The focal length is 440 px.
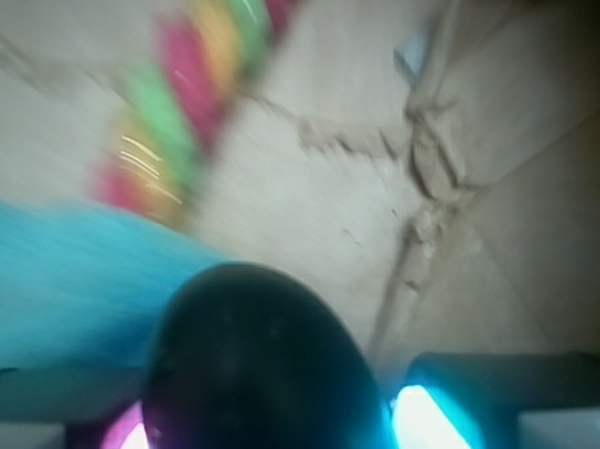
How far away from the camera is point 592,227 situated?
100 millimetres

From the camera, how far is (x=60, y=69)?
0.285 ft

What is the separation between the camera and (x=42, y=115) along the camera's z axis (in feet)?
0.281

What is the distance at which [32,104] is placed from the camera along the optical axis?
8.6cm

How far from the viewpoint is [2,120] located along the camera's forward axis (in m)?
0.084

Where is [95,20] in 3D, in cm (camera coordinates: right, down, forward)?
(-4.2, -4.3, 8.8)

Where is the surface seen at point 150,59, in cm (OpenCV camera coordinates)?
(-3.1, -3.5, 9.0)

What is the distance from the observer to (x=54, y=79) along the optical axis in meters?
0.087

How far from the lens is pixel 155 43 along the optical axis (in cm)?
9.0

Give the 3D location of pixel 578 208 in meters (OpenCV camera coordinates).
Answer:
(0.063, -0.004, 0.100)

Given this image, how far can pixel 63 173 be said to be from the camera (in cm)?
8.6

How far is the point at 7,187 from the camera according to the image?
0.083 metres
